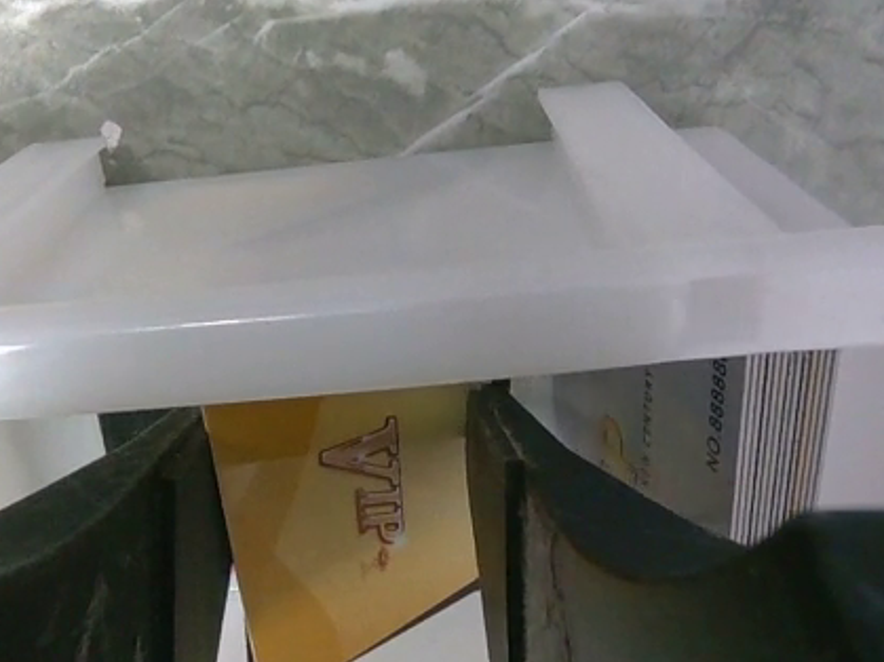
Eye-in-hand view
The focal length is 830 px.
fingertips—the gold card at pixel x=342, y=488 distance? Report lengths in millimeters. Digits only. 24
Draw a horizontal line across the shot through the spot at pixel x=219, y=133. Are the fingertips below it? yes
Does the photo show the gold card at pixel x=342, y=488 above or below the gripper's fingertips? below
